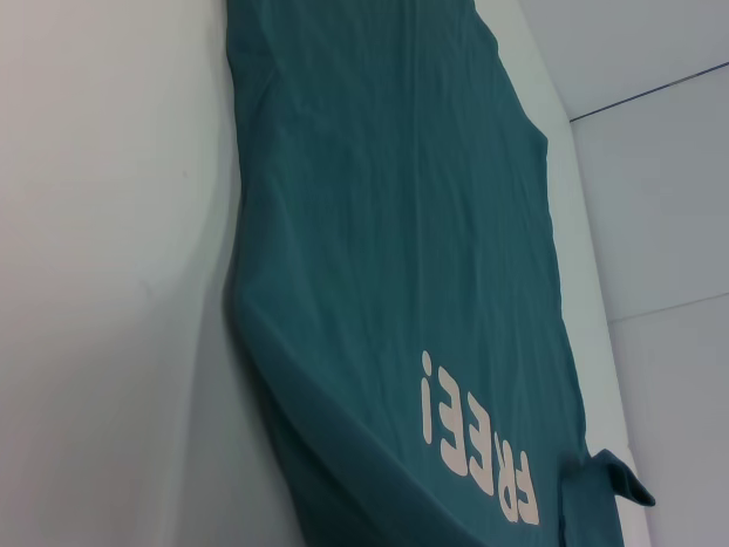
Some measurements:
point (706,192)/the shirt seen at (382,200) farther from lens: Point (706,192).
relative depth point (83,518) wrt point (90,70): -42 millimeters.
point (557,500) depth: 522 millimeters.
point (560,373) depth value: 637 millimeters.
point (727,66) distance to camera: 1107 millimeters.
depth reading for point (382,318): 330 millimeters.
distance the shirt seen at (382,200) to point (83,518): 240 millimeters.
